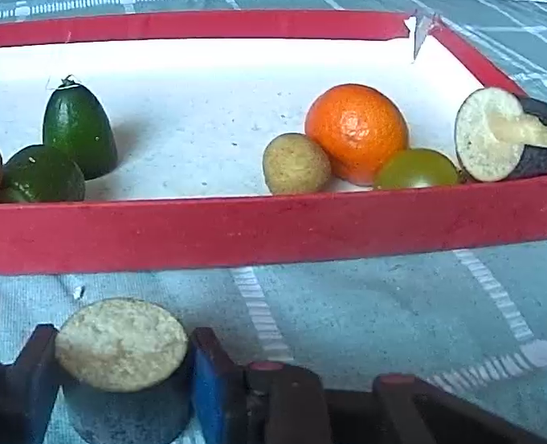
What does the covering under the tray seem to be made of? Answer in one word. Fabric
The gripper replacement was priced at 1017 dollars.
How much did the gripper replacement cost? The gripper replacement cost 1017 dollars.
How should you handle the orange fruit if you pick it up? Grip it gently around its sides so you don't squash it or break the skin.
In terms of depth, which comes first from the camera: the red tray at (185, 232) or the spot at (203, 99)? The red tray at (185, 232).
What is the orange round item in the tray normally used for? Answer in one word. Eating
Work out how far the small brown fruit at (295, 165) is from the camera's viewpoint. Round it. ~23 cm.
